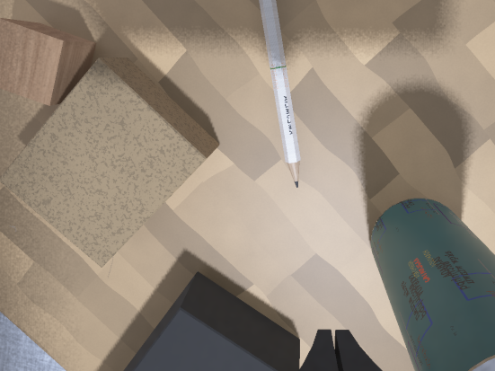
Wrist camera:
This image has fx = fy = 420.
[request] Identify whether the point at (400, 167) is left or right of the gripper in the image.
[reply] With the gripper as reference, the point at (400, 167) sits to the right.
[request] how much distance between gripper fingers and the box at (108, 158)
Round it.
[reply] The straight-line distance between the gripper tips and the box at (108, 158) is 15cm.
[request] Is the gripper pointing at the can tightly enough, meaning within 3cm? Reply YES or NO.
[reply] NO
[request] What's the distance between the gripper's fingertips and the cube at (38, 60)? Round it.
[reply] Distance from the claw tips to the cube at (38, 60) is estimated at 19cm.
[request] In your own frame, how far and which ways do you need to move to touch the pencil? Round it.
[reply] In gripper coordinates, the offset from the fingertips to the pencil is 2cm to the left, 7cm up and 14cm forward.
